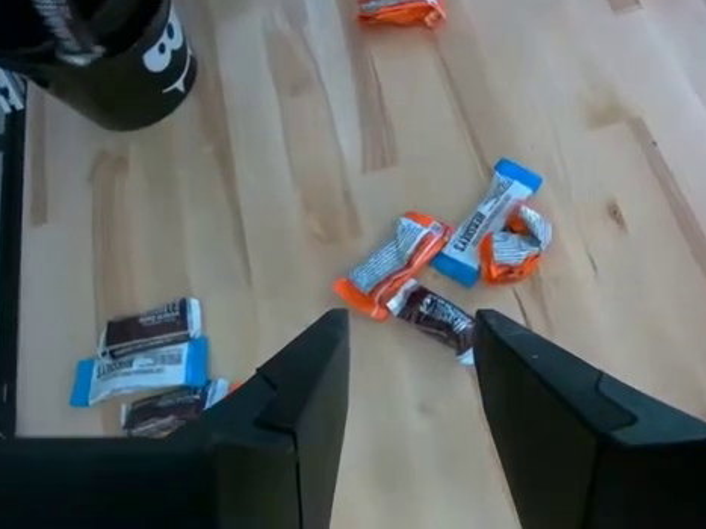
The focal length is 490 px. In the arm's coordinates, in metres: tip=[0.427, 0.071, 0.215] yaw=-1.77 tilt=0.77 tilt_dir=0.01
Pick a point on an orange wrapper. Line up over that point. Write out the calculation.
Orange wrapper: pixel (372, 284)
Going straight down, the gripper lands at: (462, 414)
Error right in the picture ≈ -0.053 m
Error up in the picture ≈ 0.082 m
Picture right, in the arm's axes = (cos(yaw), sin(yaw)) = (cos(-1.77), sin(-1.77)) = (-0.198, -0.980)
Picture up, in the arm's axes = (-sin(yaw), cos(yaw)) = (0.980, -0.198)
Move = error right × picture right + error up × picture up = -0.053 × (-0.198, -0.980) + 0.082 × (0.980, -0.198) = (0.091, 0.036) m
Target = tip + move = (0.427, 0.071) + (0.091, 0.036) = (0.518, 0.107) m
Distance to move = √(0.091² + 0.036²) = 0.098 m
Lined up to begin with (within 0.02 m)? 0.098 ≥ 0.02, so no
